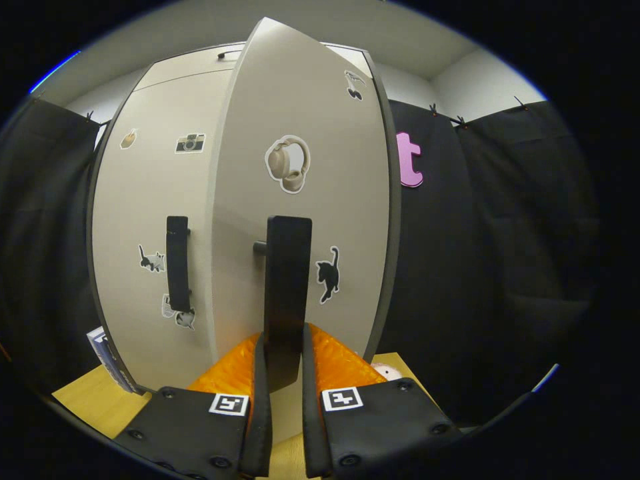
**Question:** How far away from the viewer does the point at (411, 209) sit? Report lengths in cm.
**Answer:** I'd estimate 76.1 centimetres.

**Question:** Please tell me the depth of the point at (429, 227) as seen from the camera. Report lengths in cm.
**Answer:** Looks like 76.5 centimetres.

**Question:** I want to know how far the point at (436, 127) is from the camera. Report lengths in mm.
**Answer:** 781 millimetres, roughly.

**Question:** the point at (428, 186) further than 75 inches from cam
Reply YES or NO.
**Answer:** NO

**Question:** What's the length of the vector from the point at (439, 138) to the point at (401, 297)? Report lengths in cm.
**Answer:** Just about 81.4 centimetres.

